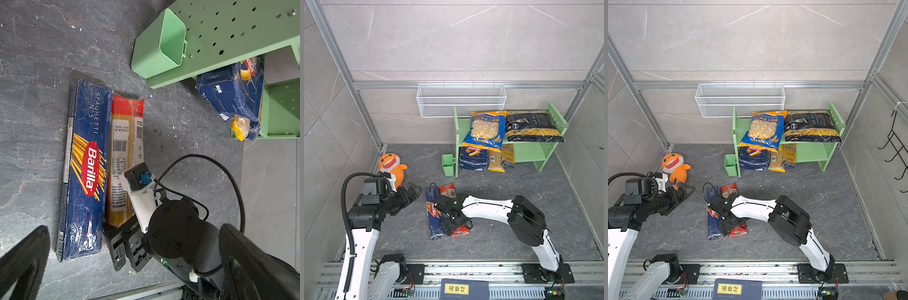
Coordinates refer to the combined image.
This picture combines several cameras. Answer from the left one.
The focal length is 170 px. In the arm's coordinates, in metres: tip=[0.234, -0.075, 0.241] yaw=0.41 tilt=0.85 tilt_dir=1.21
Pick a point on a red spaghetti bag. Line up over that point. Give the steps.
Red spaghetti bag: pixel (126, 140)
Going straight down, the gripper lands at: (40, 183)
Error right in the image: about 0.142 m
Error up in the image: about 0.071 m
Image right, in the arm's axes = (cos(yaw), sin(yaw)) = (cos(0.41), sin(0.41)) = (0.917, 0.399)
Image up, in the arm's axes = (-sin(yaw), cos(yaw)) = (-0.399, 0.917)
Move = error right * image right + error up * image up = 0.142 * (0.917, 0.399) + 0.071 * (-0.399, 0.917) = (0.102, 0.122) m
New position = tip + move = (0.234, -0.075) + (0.102, 0.122) = (0.336, 0.047) m
Distance to move = sqrt(0.102^2 + 0.122^2) = 0.159 m
Lined up to begin with (within 0.02 m)? 0.159 >= 0.02, so no
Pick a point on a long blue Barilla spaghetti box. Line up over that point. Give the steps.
Long blue Barilla spaghetti box: pixel (84, 172)
Going straight down, the gripper lands at: (40, 183)
Error right in the image: about 0.056 m
Error up in the image: about 0.017 m
Image right, in the arm's axes = (cos(yaw), sin(yaw)) = (cos(0.41), sin(0.41)) = (0.917, 0.399)
Image up, in the arm's axes = (-sin(yaw), cos(yaw)) = (-0.399, 0.917)
Move = error right * image right + error up * image up = 0.056 * (0.917, 0.399) + 0.017 * (-0.399, 0.917) = (0.045, 0.038) m
New position = tip + move = (0.234, -0.075) + (0.045, 0.038) = (0.279, -0.037) m
Distance to move = sqrt(0.045^2 + 0.038^2) = 0.059 m
Lined up to begin with (within 0.02 m)? 0.059 >= 0.02, so no
